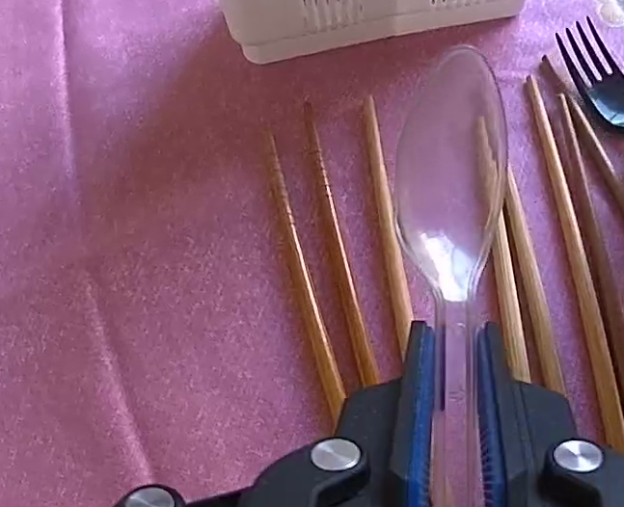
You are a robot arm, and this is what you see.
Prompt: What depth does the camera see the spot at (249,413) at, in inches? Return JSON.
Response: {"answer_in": 8.1}

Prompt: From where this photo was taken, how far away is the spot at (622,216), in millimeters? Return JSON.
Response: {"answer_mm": 212}

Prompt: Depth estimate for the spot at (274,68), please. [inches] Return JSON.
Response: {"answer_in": 9.8}

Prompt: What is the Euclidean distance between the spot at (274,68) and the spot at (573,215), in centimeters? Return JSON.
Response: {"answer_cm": 13.9}

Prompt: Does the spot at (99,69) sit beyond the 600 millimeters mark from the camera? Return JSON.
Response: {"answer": false}

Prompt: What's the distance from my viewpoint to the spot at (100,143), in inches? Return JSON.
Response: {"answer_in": 9.7}

